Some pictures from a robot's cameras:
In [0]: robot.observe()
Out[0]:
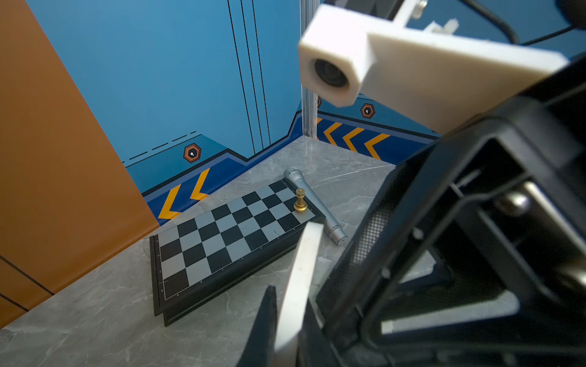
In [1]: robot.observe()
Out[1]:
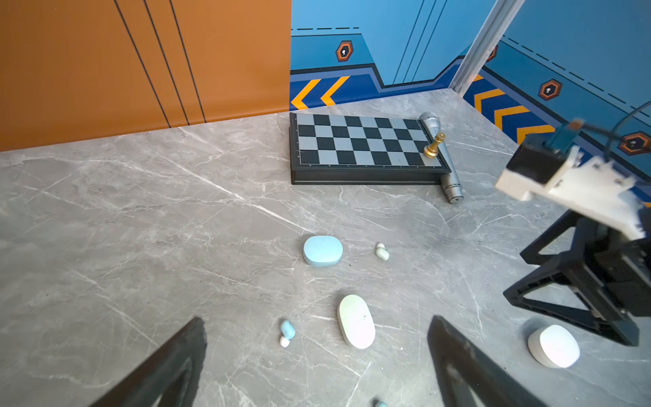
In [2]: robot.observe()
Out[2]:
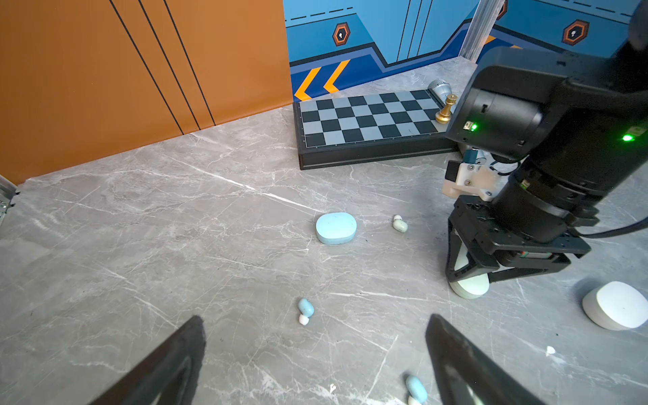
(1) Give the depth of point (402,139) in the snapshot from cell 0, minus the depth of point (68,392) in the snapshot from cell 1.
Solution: 380 millimetres
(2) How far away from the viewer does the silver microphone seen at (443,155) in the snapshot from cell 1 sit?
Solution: 485 millimetres
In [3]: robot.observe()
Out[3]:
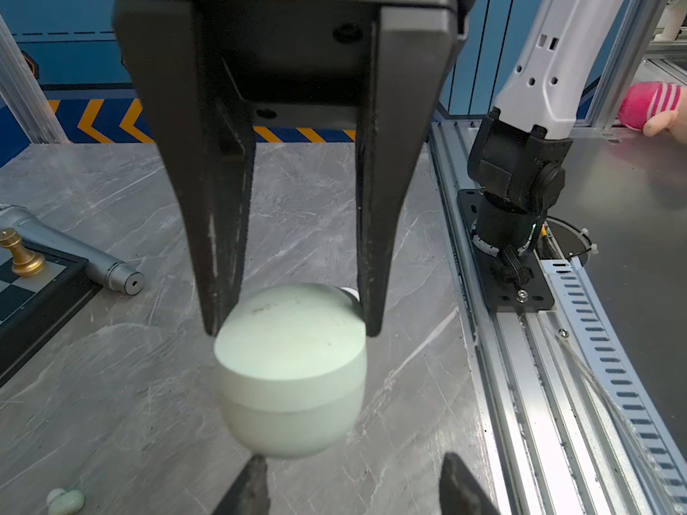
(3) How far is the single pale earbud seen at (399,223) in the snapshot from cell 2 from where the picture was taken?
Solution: 341 millimetres
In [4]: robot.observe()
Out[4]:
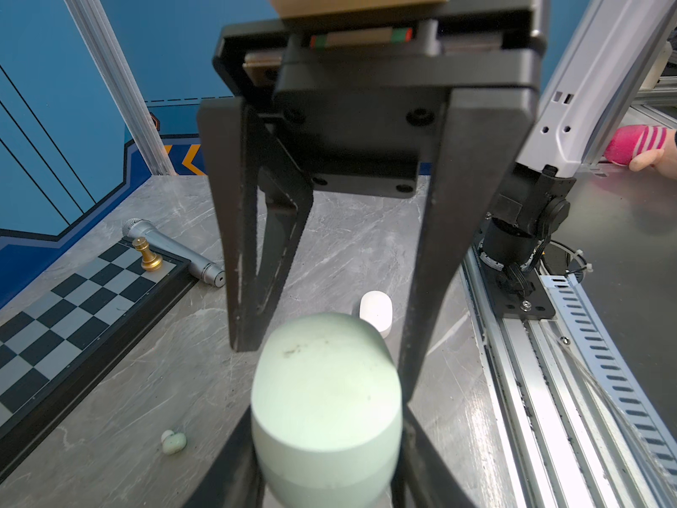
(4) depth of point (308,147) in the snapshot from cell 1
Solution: 442 millimetres
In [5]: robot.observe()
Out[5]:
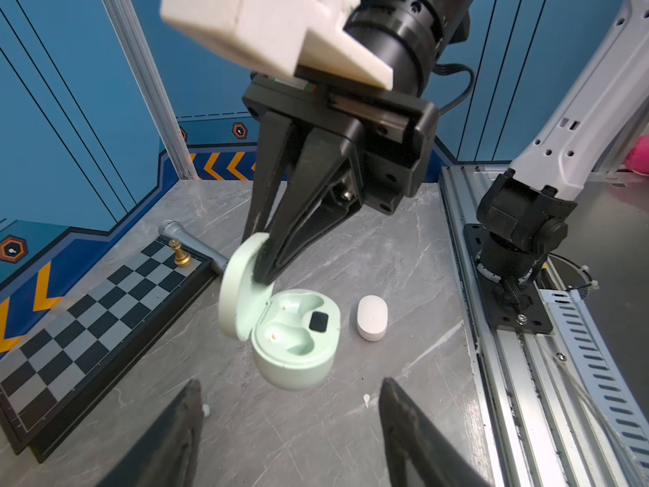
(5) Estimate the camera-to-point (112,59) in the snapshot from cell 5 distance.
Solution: 572 millimetres
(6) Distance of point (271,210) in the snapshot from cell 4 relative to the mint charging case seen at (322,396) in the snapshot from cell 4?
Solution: 86 millimetres
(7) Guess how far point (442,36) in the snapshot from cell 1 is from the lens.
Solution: 623 millimetres
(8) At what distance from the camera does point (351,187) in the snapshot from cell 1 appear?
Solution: 450 millimetres
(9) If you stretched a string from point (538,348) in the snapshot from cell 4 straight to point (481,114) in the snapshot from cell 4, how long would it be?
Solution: 367 millimetres
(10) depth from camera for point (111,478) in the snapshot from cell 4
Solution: 270 millimetres
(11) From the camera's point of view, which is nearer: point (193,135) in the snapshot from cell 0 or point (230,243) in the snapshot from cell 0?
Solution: point (230,243) in the snapshot from cell 0
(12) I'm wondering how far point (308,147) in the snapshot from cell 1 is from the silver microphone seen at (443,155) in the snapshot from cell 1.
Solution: 290 millimetres
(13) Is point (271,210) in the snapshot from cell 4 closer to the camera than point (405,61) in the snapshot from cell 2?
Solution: yep
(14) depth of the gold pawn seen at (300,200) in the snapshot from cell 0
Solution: 423 millimetres
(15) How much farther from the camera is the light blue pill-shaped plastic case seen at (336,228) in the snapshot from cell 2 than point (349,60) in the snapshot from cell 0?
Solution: 239 millimetres
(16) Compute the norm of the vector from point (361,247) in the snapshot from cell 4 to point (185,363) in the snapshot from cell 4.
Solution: 295 millimetres
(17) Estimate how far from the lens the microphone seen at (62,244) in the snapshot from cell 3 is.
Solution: 439 millimetres
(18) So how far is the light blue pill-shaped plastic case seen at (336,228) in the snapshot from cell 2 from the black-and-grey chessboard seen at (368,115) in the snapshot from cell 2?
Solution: 252 millimetres
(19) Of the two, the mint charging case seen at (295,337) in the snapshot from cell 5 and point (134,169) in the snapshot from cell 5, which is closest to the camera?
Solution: the mint charging case seen at (295,337) in the snapshot from cell 5
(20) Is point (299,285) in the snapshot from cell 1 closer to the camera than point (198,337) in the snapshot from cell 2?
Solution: nope
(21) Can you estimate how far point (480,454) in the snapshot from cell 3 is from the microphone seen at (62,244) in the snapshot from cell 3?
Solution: 478 millimetres
